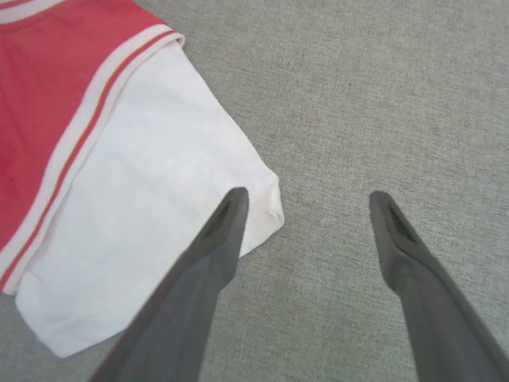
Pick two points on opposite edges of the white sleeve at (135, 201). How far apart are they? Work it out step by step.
True span ≈ 13.4 cm
Opposite edges: (18, 290), (237, 126)
Apparent span = √((237 - 18)² + (290 - 126)²) = 274 px
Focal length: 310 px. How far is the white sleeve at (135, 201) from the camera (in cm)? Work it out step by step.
Distance = focal length · true span / apparent span = 310 · 13.4 / 274 = 15.2 cm
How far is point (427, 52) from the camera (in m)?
0.19
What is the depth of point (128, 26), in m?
0.18
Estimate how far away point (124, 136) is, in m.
0.16
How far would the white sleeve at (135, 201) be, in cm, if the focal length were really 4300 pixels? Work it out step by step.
Distance = focal length · true span / apparent span = 4300 · 13.4 / 274 = 210.3 cm
